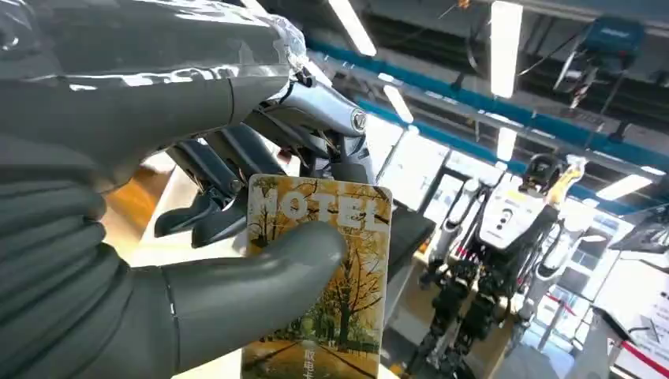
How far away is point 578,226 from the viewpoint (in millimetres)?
1434

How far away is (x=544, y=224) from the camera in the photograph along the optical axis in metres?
1.444

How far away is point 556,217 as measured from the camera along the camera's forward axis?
1.448 m

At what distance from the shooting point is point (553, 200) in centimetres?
154.0

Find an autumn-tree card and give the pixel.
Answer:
(331, 284)
